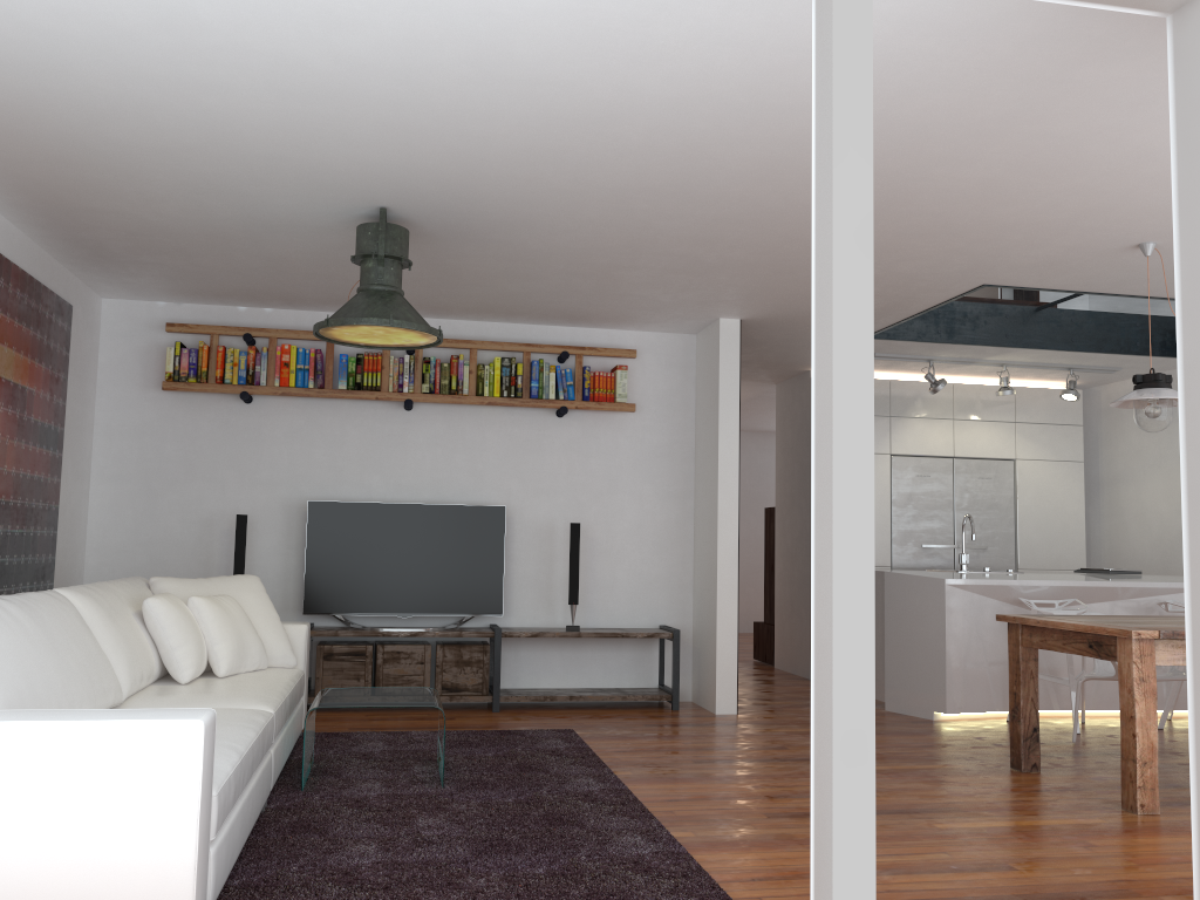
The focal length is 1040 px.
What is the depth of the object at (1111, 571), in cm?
738.0
